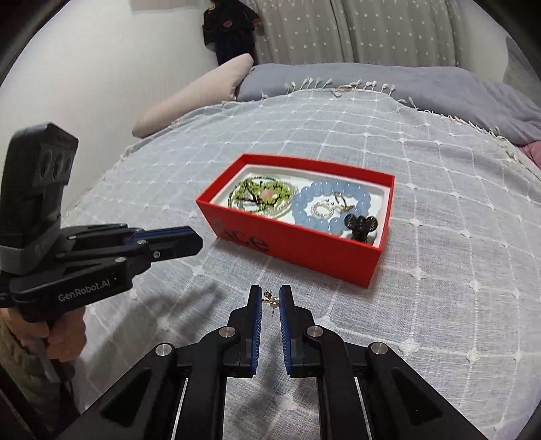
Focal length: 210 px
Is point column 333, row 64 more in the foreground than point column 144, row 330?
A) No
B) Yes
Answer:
A) No
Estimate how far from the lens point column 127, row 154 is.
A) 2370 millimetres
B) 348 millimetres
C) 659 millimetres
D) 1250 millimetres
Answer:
C) 659 millimetres
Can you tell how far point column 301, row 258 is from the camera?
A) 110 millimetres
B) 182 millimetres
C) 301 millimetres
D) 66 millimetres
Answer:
B) 182 millimetres
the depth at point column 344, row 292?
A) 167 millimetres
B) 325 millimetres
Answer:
A) 167 millimetres
